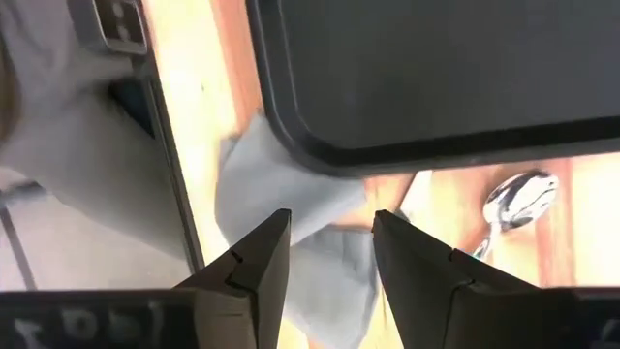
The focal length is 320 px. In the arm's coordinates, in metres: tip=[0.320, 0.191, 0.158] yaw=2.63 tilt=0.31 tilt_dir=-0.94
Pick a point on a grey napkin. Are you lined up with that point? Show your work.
Grey napkin: pixel (260, 185)
Spot straight below the gripper: (375, 152)
Gap right in the picture: about -0.103 m
Gap up in the picture: about -0.036 m
Picture right, in the arm's axes = (cos(yaw), sin(yaw)) = (cos(2.63), sin(2.63)) = (-0.872, 0.490)
Picture up, in the arm's axes = (-sin(yaw), cos(yaw)) = (-0.490, -0.872)
Move = gap right * picture right + gap up * picture up = -0.103 * (-0.872, 0.490) + (-0.036) * (-0.490, -0.872) = (0.107, -0.019) m
Goal = tip + move = (0.320, 0.191) + (0.107, -0.019) = (0.427, 0.172) m
Length of the move = sqrt(0.107^2 + (-0.019)^2) = 0.109 m
Lined up (within 0.02 m)? 0.109 >= 0.02, so no
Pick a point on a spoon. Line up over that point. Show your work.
Spoon: pixel (518, 201)
Spot straight below the gripper: (375, 152)
Gap right in the picture: about 0.110 m
Gap up in the picture: about -0.035 m
Picture right, in the arm's axes = (cos(yaw), sin(yaw)) = (cos(2.63), sin(2.63)) = (-0.872, 0.490)
Picture up, in the arm's axes = (-sin(yaw), cos(yaw)) = (-0.490, -0.872)
Move = gap right * picture right + gap up * picture up = 0.110 * (-0.872, 0.490) + (-0.035) * (-0.490, -0.872) = (-0.079, 0.084) m
Goal = tip + move = (0.320, 0.191) + (-0.079, 0.084) = (0.241, 0.275) m
Length of the move = sqrt((-0.079)^2 + 0.084^2) = 0.115 m
Lined up to begin with (within 0.02 m)? 0.115 >= 0.02, so no
